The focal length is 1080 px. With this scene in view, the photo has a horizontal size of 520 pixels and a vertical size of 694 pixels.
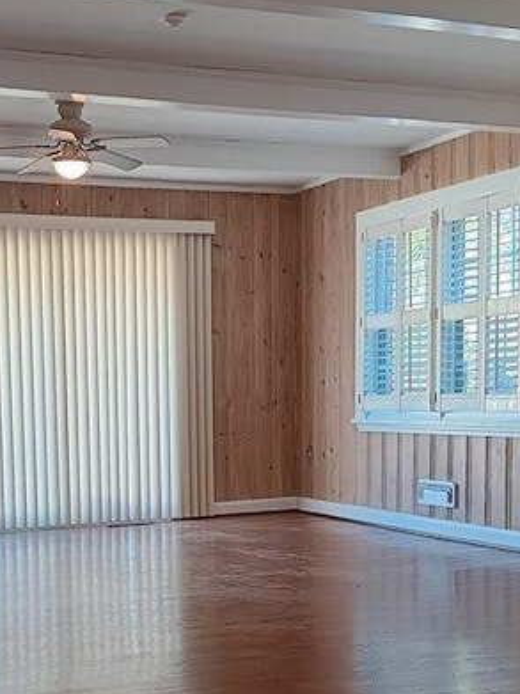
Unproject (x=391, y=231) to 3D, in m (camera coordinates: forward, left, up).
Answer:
(8.93, -1.03, 0.89)

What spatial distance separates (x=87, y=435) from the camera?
902cm

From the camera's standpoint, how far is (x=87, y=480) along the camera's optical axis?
29.6 feet

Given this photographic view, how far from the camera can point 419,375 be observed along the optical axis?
852cm

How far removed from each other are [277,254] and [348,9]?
5327mm

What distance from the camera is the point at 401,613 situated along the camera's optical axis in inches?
215

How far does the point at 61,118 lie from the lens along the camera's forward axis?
6.54 m

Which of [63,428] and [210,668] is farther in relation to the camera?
[63,428]

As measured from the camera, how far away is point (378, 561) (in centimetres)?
714

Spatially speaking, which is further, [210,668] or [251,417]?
[251,417]

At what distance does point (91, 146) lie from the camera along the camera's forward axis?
255 inches

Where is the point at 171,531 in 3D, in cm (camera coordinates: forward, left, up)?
(862, 71, -149)

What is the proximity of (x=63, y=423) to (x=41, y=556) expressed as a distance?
1.81 metres

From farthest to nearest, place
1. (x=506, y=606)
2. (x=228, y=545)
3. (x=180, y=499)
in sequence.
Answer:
(x=180, y=499), (x=228, y=545), (x=506, y=606)

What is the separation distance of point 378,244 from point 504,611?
4.19 m

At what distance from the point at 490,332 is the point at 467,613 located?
2.78 metres

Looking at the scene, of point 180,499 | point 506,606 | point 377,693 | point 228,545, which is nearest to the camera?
point 377,693

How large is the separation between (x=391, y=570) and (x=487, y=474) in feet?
4.60

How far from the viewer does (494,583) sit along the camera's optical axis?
20.8 ft

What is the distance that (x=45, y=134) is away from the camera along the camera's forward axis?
24.8 feet

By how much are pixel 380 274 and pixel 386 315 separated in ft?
1.16

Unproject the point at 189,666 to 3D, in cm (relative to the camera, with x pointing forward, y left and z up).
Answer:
(434, 29, -132)
